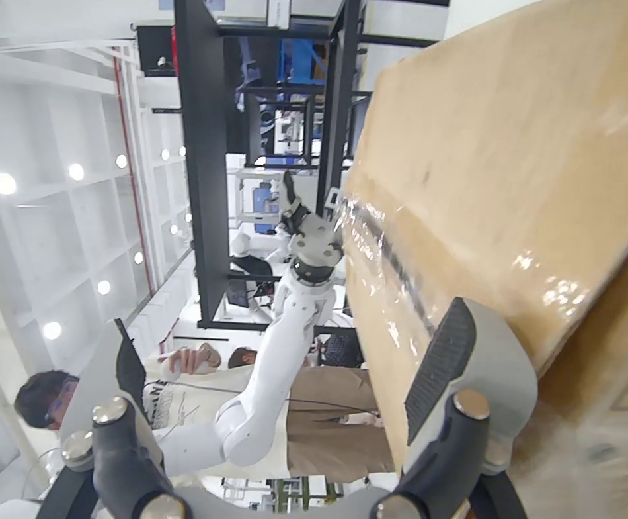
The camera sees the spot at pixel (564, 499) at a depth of 3.7 in.
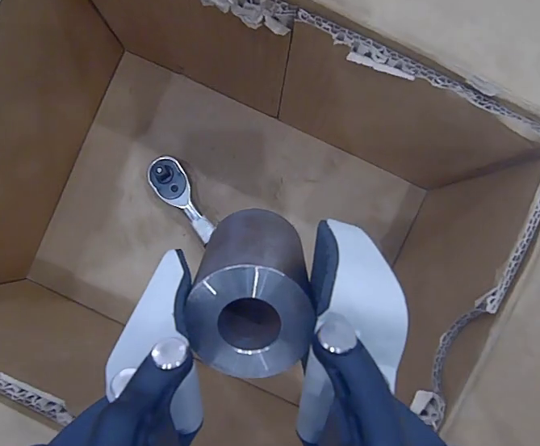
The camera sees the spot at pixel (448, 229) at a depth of 10.5 in.
